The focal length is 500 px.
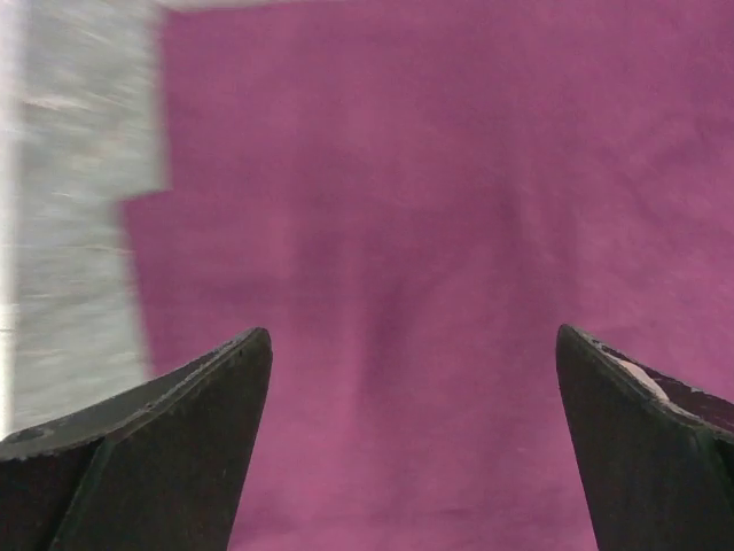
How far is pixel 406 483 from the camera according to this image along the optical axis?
0.853 feet

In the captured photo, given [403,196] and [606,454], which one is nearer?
[606,454]

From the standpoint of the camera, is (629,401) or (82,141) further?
(82,141)

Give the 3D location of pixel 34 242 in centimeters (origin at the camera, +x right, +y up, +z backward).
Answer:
(-16.9, 1.7, -27.1)

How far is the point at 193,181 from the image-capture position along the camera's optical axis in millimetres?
270

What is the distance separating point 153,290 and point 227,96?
0.109 meters

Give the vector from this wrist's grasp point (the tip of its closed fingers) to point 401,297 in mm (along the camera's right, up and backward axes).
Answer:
(6, 7, -114)

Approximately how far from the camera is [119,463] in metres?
0.078

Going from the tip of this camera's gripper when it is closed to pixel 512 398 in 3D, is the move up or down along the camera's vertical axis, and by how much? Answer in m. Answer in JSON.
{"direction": "down", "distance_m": 0.047}

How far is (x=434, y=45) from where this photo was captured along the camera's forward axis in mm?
269

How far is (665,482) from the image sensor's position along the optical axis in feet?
0.259

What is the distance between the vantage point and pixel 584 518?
0.257 m

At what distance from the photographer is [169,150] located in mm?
271

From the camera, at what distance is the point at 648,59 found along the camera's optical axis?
268mm

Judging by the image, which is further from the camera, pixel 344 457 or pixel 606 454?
pixel 344 457

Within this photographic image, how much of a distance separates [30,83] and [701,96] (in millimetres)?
367

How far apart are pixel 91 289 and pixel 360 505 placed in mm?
179

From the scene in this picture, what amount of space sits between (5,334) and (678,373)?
358 mm

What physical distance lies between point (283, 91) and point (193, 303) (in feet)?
0.400

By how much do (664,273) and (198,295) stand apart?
0.835ft

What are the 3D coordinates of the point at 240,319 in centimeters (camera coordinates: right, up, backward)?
(-6.5, -2.3, -26.6)

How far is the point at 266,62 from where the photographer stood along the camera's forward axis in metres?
0.271

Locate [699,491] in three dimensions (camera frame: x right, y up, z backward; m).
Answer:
(0.050, -0.033, -0.069)

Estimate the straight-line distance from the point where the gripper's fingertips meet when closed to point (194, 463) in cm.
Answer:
6.9

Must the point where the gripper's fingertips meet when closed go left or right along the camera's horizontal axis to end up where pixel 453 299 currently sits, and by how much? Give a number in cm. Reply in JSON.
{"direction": "right", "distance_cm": 3.3}
